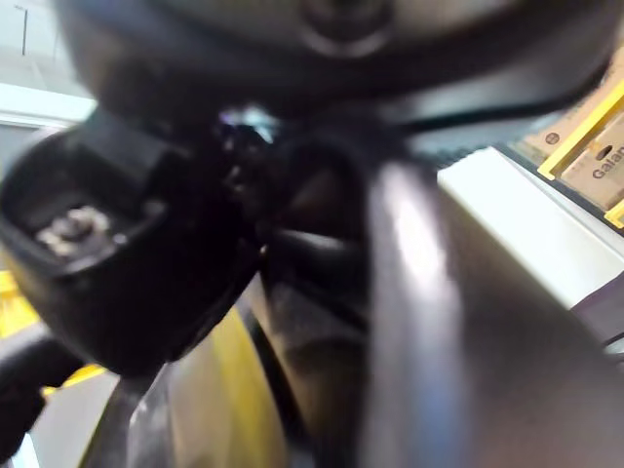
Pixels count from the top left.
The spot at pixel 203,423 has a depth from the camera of 8.3cm.
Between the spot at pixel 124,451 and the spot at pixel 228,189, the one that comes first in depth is the spot at pixel 228,189.
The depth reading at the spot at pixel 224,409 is 7.9cm.
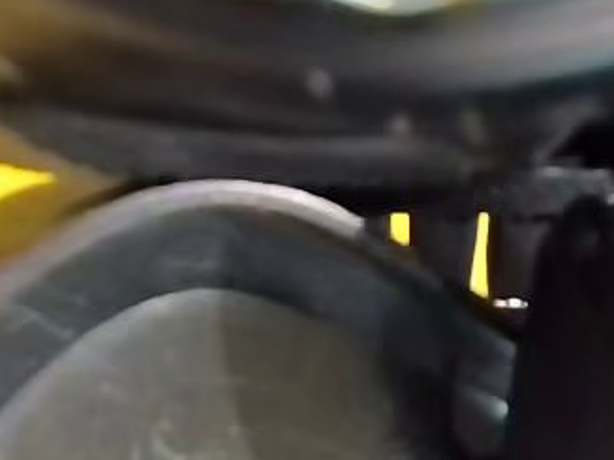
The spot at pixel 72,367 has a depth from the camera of 9.2cm.
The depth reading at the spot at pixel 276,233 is 8.2cm.
